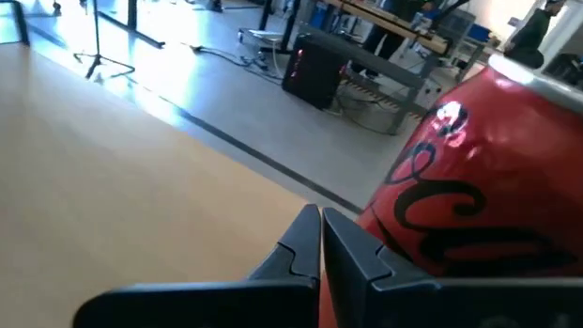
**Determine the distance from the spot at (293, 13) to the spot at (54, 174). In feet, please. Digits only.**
11.0

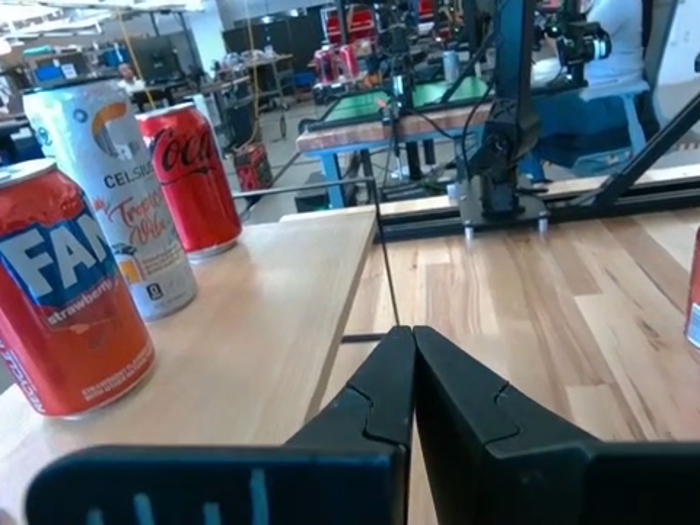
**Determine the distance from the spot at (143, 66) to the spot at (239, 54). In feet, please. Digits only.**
3.2

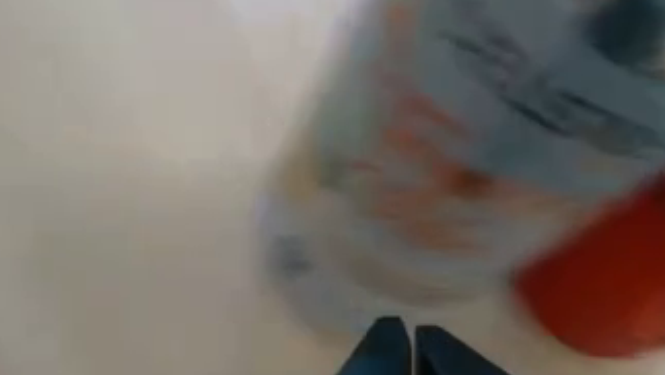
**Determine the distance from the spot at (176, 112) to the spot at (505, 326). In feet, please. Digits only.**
0.3

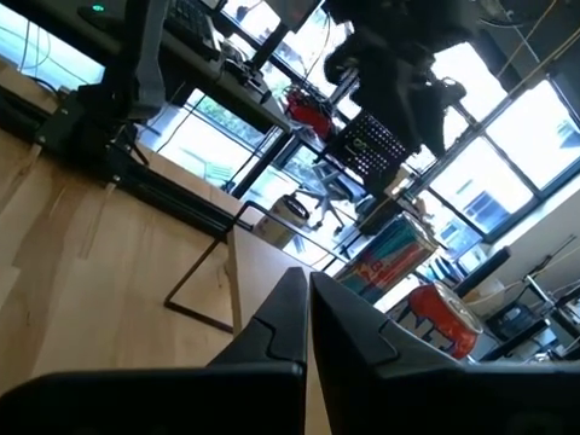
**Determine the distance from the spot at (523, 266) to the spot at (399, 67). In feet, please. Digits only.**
15.9

